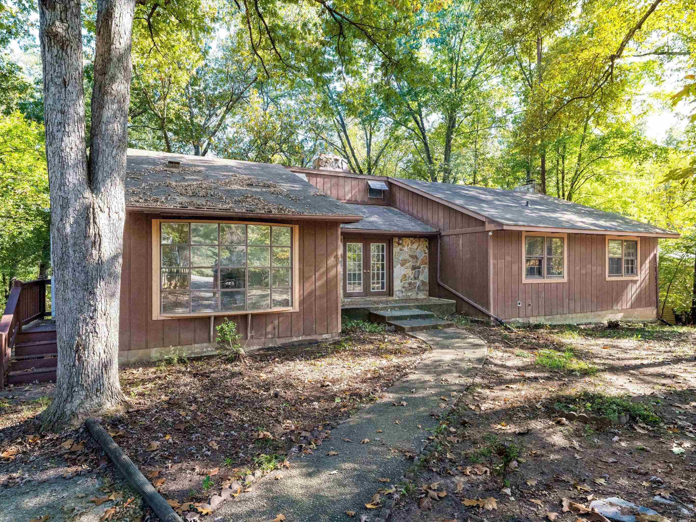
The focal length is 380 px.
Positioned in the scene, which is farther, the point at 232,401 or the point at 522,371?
the point at 522,371

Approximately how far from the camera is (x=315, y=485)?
285 cm

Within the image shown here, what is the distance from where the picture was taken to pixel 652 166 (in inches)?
665

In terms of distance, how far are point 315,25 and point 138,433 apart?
722 cm

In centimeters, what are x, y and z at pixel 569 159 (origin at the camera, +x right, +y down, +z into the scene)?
(1068, -487, 1860)

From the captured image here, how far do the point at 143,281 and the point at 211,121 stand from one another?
610 inches

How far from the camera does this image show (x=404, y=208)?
13077 millimetres

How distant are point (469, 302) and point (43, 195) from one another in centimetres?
1414

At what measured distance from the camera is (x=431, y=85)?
657 cm

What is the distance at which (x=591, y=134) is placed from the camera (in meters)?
16.8

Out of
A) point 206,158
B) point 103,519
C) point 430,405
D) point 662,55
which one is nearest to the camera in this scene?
point 103,519

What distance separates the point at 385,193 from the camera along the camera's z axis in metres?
13.8

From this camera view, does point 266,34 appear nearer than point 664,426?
No

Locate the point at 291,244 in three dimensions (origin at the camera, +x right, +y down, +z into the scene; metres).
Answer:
(-1.09, -0.31, 7.34)

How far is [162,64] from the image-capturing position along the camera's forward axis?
855 cm

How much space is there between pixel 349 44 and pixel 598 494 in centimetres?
734

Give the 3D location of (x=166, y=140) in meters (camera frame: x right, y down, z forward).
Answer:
(-8.19, -5.44, 17.15)

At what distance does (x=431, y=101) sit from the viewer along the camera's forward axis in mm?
19630

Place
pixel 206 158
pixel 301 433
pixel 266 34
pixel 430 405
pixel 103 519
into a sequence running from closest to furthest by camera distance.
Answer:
1. pixel 103 519
2. pixel 301 433
3. pixel 430 405
4. pixel 266 34
5. pixel 206 158

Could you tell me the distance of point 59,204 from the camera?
381cm

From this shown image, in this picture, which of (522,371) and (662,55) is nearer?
(522,371)

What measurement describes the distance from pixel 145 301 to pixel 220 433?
3.52m

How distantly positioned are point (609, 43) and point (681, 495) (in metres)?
8.28
